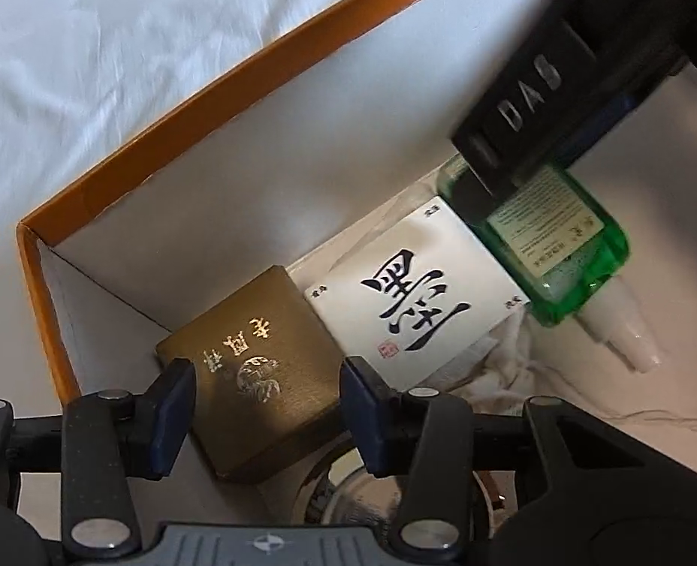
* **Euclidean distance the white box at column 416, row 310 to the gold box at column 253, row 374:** 2.5 in
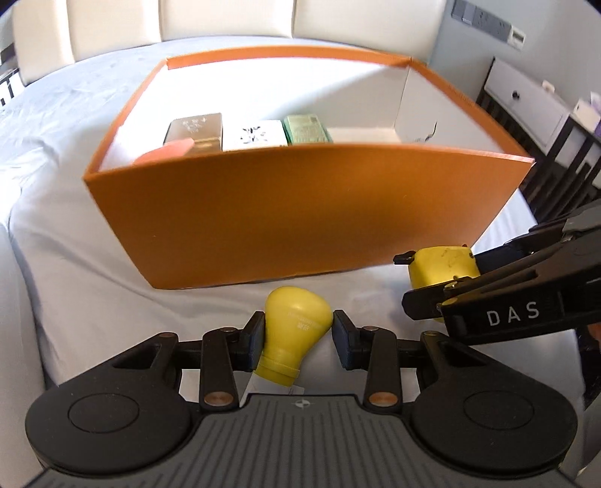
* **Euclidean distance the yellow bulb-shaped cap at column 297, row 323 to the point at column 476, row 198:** 6.5 in
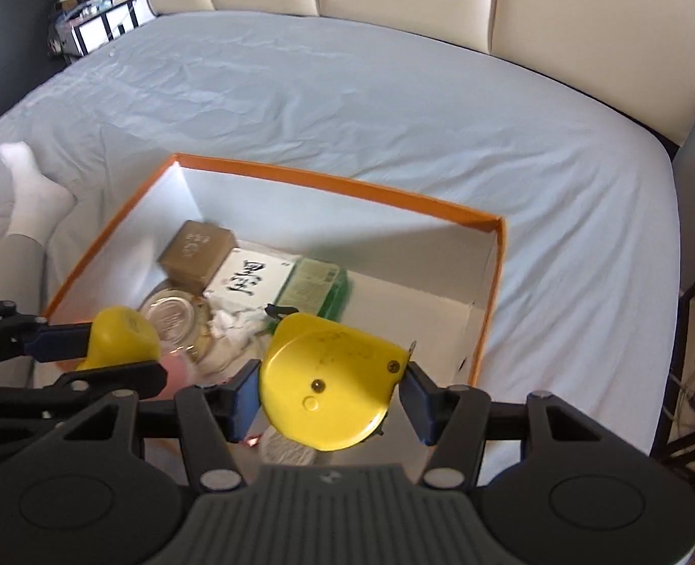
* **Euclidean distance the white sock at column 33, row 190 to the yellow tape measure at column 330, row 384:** 23.0 in
